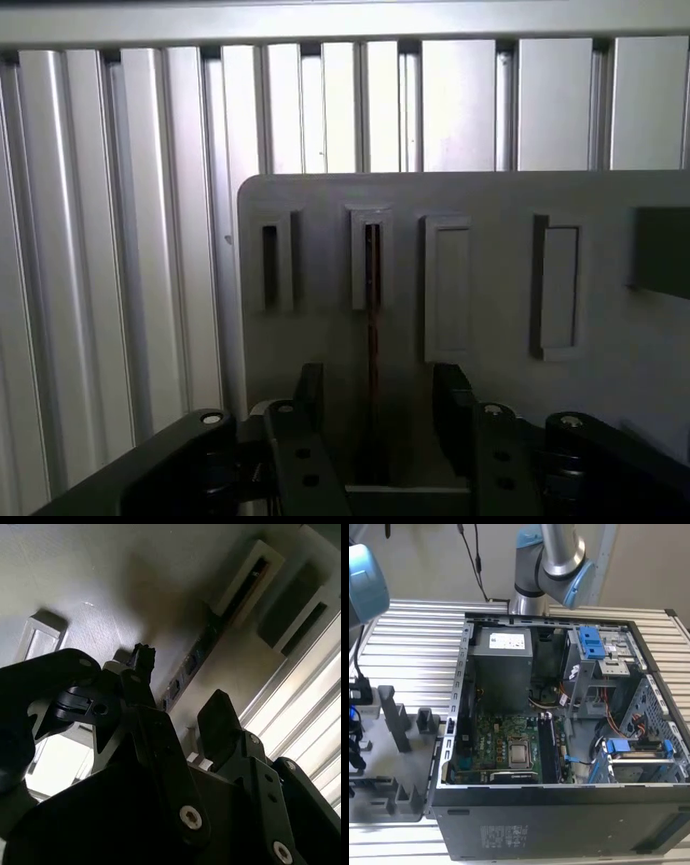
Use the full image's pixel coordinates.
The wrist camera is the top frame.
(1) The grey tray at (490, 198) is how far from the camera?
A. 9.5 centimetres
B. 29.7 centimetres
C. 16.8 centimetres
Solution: C
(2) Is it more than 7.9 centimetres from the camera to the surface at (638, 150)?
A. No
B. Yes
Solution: B
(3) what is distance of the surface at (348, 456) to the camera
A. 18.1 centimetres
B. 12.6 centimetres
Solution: A
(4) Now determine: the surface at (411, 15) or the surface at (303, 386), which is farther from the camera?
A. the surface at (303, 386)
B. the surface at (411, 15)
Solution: B
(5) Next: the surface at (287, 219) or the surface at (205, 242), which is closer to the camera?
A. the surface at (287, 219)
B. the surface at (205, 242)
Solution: A
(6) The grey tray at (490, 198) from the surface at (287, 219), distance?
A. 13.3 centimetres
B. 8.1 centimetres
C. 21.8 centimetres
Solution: B
